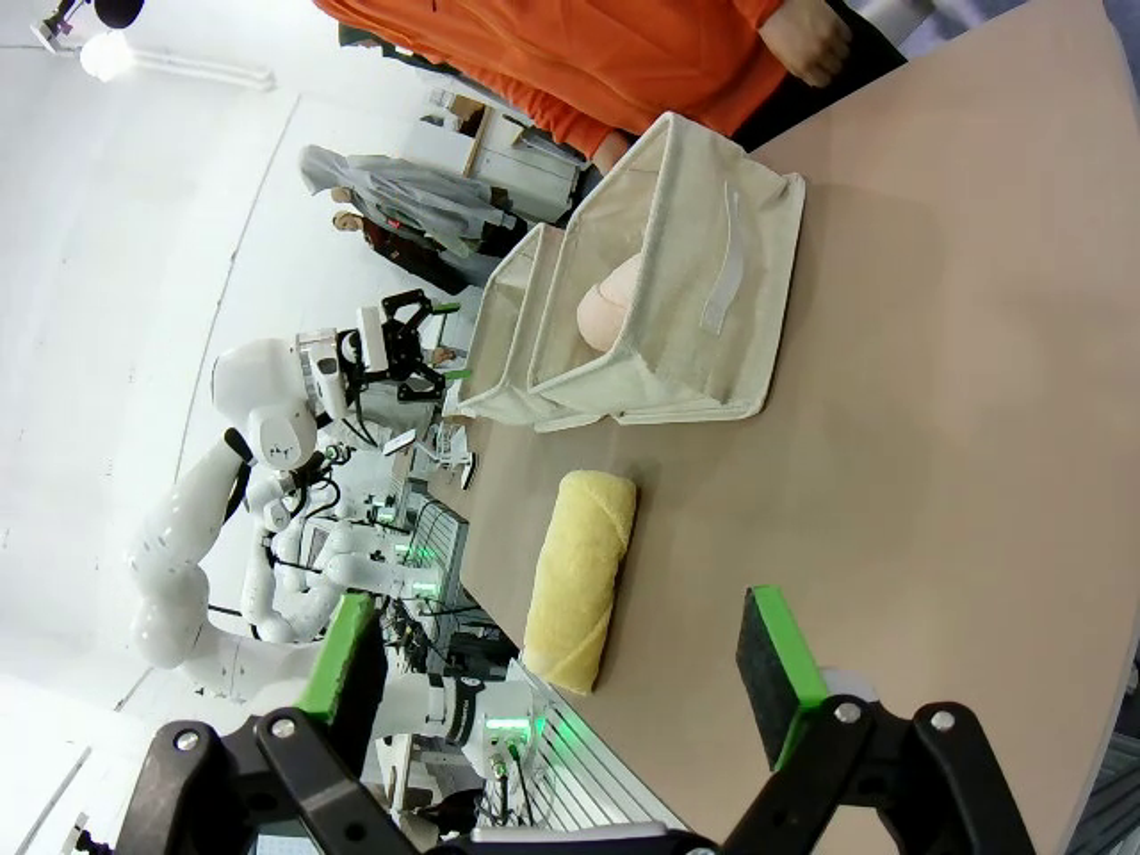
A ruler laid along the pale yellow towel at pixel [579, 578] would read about two hundred fifteen millimetres.
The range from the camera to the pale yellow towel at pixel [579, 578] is six hundred six millimetres.
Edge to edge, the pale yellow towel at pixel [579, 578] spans eighty millimetres.
